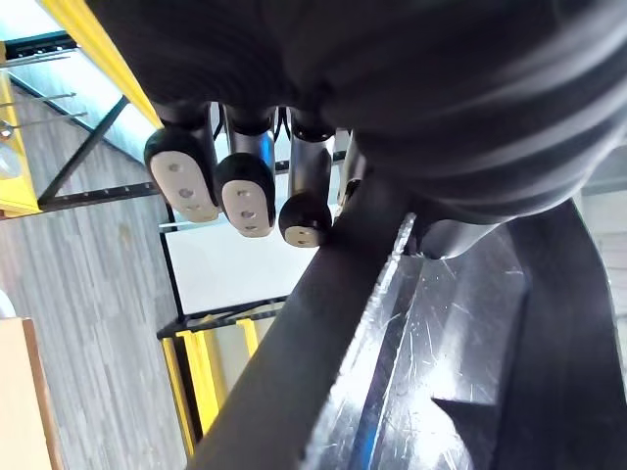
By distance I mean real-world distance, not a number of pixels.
Measured point to point, the spot at pixel x=281, y=351 and the spot at pixel x=148, y=341 are 1.951 m apart.
In this image, the depth of the spot at pixel x=464, y=263 is roughly 0.165 m.
The depth of the spot at pixel x=543, y=425 is 0.152 m.
Between the spot at pixel x=464, y=263 and the spot at pixel x=543, y=425, the distance is 0.090 m.
The vector from the spot at pixel x=76, y=403 to the spot at pixel x=516, y=438 has a length of 1.430 m.
From the lens, the spot at pixel x=148, y=341 is about 1.692 m away.
Of the pair the spot at pixel x=76, y=403 and the spot at pixel x=513, y=305, the one farther out is the spot at pixel x=76, y=403.
